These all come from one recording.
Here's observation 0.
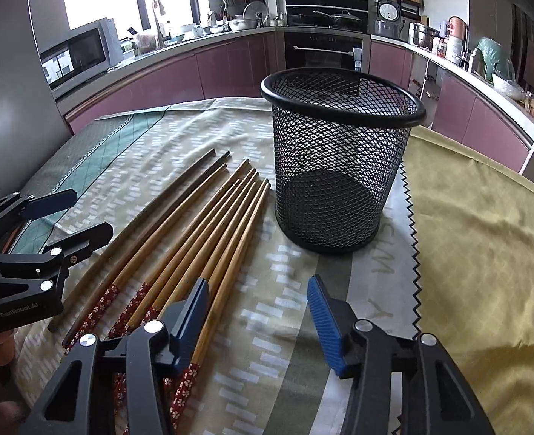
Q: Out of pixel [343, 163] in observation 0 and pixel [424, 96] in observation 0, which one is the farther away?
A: pixel [424, 96] in observation 0
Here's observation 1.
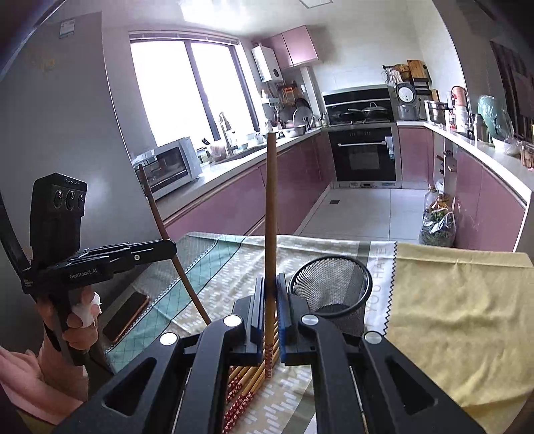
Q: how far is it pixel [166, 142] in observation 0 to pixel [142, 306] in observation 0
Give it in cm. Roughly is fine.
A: approximately 21 cm
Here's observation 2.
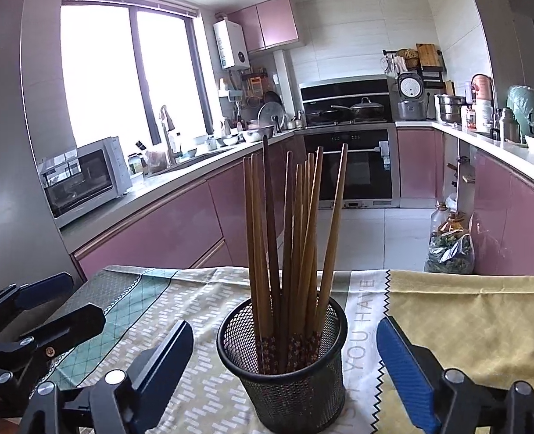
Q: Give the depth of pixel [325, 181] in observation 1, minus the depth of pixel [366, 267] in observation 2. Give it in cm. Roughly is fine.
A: 82 cm
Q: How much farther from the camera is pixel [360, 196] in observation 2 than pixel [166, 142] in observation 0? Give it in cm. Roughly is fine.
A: 212 cm
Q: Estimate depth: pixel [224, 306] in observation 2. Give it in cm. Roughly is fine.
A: approximately 35 cm
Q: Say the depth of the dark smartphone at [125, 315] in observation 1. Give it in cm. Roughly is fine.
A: approximately 36 cm
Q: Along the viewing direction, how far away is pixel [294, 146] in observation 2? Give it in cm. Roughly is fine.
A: approximately 240 cm
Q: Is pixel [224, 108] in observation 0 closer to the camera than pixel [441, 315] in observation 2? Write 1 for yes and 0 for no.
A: 0
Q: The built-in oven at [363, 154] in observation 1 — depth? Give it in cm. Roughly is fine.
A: approximately 205 cm
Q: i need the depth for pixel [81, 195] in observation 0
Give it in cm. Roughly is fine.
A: approximately 22 cm
